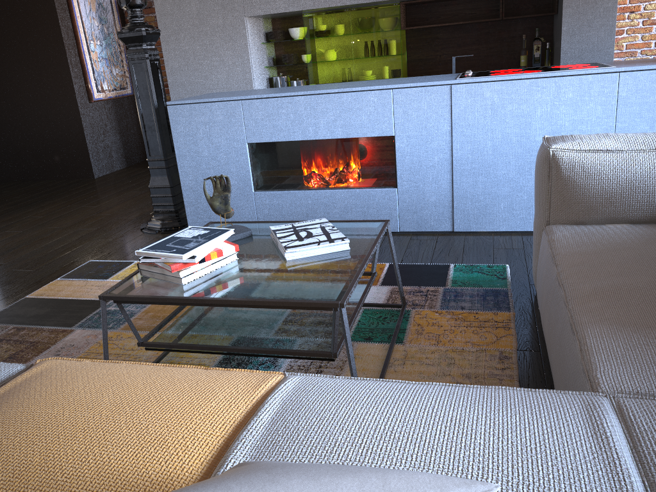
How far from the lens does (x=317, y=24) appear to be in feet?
18.3

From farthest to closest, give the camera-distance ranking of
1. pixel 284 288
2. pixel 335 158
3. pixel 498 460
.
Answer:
pixel 335 158
pixel 284 288
pixel 498 460

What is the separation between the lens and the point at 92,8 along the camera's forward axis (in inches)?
230

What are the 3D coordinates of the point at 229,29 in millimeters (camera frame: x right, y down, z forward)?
(-948, -2127, 5479)

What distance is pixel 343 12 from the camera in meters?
5.48

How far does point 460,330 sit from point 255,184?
1.77 metres

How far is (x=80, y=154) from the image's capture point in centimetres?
592

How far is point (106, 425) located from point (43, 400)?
8.5 inches

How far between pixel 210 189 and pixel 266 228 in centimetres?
142

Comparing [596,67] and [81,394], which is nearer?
[81,394]

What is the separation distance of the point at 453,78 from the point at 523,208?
2.63ft

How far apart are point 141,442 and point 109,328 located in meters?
1.54

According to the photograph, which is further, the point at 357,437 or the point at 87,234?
the point at 87,234

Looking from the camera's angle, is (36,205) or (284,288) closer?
(284,288)

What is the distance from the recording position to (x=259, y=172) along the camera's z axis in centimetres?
343

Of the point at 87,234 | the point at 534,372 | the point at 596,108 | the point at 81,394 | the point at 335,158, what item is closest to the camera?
the point at 81,394

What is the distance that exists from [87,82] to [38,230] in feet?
7.64

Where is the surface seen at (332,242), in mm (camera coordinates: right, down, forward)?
(14, -24, 1892)

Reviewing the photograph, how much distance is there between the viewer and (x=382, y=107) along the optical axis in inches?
122

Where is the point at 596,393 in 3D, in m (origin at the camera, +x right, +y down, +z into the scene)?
(0.53, 0.28, 1.12)

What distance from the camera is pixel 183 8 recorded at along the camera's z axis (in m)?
5.53

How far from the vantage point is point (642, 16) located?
5.18m

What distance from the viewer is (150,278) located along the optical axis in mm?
1815
